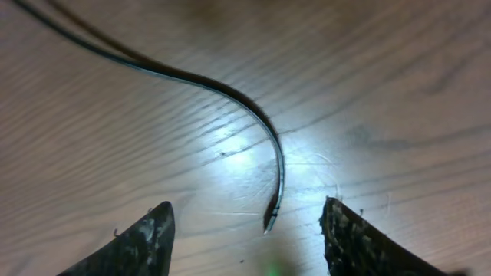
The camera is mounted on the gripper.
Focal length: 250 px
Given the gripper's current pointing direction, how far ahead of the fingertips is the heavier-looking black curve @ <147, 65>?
About 7.9 centimetres
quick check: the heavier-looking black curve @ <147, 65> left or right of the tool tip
Left
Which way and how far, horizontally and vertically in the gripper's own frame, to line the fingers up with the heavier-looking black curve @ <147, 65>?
Left 5.7 centimetres / up 4.9 centimetres
